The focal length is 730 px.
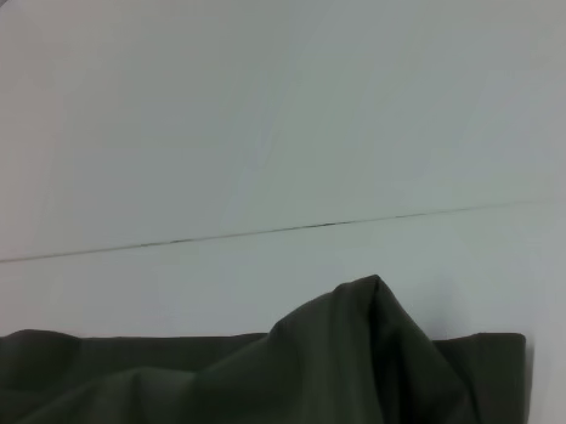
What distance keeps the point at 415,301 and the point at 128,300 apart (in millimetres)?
196

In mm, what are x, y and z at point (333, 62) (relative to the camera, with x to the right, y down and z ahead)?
(40, -119, 583)

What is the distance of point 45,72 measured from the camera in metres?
0.867

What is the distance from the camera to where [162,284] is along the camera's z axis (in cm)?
46.7

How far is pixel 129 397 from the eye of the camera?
0.392 m

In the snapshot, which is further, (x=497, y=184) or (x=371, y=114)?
(x=371, y=114)

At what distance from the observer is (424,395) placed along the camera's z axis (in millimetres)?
309

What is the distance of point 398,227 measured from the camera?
0.409 metres

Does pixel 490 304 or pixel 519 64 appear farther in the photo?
pixel 519 64

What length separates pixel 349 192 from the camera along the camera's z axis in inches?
17.83

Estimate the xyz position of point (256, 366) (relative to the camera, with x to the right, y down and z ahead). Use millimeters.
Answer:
(-13, 76, 363)

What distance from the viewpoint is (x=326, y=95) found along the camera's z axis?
21.69 inches

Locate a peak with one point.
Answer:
(375,292)

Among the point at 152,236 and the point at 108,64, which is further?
the point at 108,64

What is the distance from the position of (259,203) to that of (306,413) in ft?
0.590

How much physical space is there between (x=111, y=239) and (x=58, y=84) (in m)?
0.348

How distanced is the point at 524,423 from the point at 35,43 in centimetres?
84.5

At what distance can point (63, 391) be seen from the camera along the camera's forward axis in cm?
42.6
